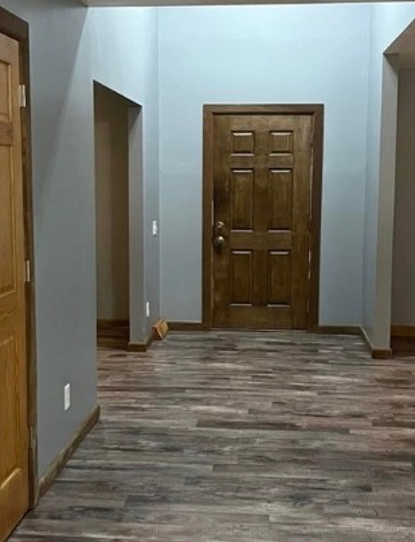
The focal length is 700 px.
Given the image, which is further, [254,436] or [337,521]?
[254,436]

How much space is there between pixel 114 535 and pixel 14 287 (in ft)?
3.65

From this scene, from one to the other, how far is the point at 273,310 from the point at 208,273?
2.30 feet

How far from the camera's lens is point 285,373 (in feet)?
17.4

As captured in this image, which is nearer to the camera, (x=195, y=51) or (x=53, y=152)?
(x=53, y=152)

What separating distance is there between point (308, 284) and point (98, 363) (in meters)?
2.16

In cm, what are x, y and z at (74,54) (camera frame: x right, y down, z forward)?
(-71, -115, 367)

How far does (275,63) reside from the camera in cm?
633

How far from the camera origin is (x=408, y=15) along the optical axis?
4476 millimetres

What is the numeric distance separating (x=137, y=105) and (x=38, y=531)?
11.9 ft

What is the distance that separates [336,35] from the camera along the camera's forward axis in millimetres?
6236

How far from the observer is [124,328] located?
6656mm

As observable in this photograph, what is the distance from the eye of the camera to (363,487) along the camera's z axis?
341 cm

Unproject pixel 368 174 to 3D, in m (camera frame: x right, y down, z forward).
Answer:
(1.43, -0.86, 6.25)

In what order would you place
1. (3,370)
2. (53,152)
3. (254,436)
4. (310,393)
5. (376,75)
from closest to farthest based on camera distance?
(3,370) < (53,152) < (254,436) < (310,393) < (376,75)

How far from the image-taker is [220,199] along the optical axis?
655 cm

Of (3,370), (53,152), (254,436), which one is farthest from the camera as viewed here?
(254,436)

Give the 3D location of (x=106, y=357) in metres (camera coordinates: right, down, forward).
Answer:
(-0.83, 0.71, 5.77)

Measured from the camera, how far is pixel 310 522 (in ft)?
10.1

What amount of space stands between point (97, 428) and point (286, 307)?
292 centimetres

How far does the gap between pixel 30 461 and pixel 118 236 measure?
12.1 feet

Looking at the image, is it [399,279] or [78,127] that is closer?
[78,127]

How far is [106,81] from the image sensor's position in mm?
4537
